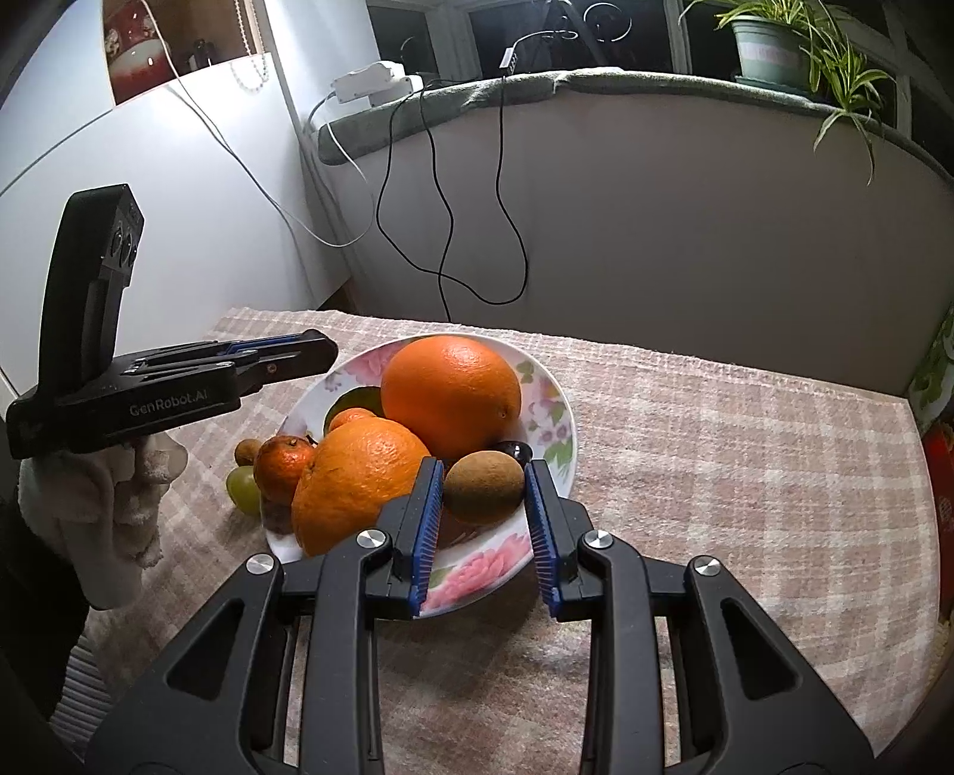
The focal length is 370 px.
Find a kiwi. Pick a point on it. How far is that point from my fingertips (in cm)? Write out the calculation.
Where the fingertips would meet: at (482, 477), depth ≈ 12.9 cm
Kiwi: at (483, 487), depth ≈ 11.1 cm
Forward = object depth - fingertip depth = 11.1 - 12.9 = -1.8 cm
Right of the fingertips ≈ 0.0 cm
Down from the fingertips ≈ -0.2 cm
Total distance = sqrt(forward^2 + right^2 + down^2) = sqrt((-1.8)^2 + 0.0^2 + (-0.2)^2) = 1.8 cm
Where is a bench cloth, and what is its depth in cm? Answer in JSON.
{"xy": [716, 453], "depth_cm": 17.5}
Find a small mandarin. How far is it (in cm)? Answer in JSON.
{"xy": [284, 462], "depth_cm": 16.3}
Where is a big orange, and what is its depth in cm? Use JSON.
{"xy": [451, 397], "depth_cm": 16.1}
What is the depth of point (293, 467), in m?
0.163
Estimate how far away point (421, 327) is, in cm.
31.6
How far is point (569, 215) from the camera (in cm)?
46.3
